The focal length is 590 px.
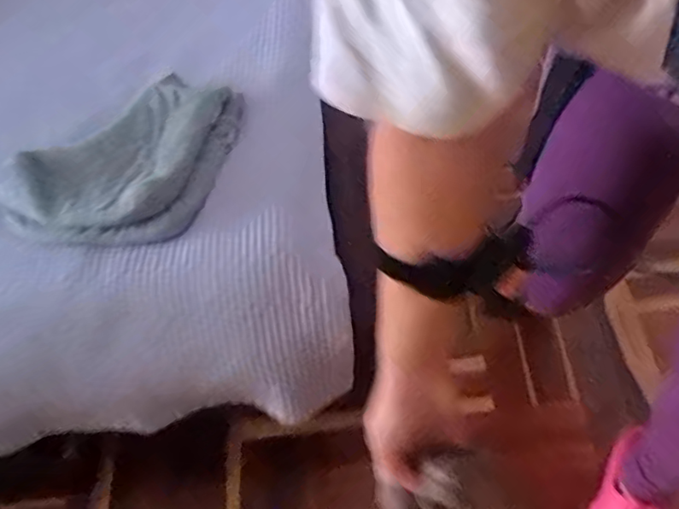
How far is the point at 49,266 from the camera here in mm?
815

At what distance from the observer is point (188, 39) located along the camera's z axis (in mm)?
1382

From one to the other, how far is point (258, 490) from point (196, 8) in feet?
3.379

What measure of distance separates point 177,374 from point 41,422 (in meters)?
0.240

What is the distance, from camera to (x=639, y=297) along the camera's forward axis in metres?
1.053

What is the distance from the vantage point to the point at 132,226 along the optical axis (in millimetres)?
801

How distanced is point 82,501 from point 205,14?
103.9 centimetres

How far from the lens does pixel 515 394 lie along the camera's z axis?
111.0 centimetres

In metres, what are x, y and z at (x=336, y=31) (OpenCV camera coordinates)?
(-0.002, -0.119, 0.317)

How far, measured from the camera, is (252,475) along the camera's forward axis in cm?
101.7

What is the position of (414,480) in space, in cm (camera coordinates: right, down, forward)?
(6.1, 18.2, 47.7)

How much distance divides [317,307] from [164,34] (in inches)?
34.89

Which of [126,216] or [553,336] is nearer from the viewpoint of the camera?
[126,216]

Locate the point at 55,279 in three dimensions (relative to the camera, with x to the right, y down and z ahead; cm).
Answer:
(-37.3, 3.3, 81.0)

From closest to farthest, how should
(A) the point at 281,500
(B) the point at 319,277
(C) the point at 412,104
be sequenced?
1. (C) the point at 412,104
2. (B) the point at 319,277
3. (A) the point at 281,500

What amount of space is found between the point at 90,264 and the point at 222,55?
0.791 metres

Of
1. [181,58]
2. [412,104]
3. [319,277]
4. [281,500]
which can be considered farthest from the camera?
[181,58]

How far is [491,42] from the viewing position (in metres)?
0.259

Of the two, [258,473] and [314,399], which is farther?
[258,473]

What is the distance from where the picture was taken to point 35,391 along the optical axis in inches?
33.03

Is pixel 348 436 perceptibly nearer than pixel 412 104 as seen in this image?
No

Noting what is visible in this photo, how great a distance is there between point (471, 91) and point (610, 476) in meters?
0.822

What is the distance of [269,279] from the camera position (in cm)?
78.6
